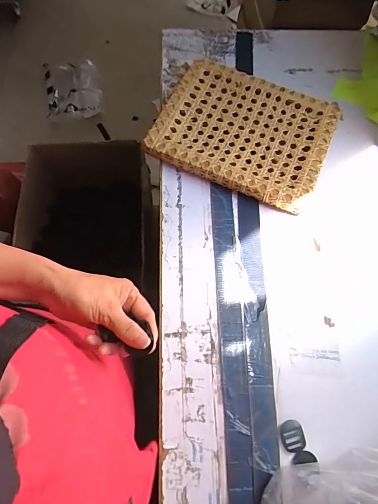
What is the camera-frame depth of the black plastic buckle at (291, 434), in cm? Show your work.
Edges: (287, 420), (296, 452)
Physical size parallel to the image plane ≈ 4.7 cm
Size in pixels = √((296 − 287)² + (452 − 420)²) = 33 px
Focal length ≈ 340 px
Depth = focal length × physical size / size in pixels = 340 × 4.7 / 33 = 48.4 cm
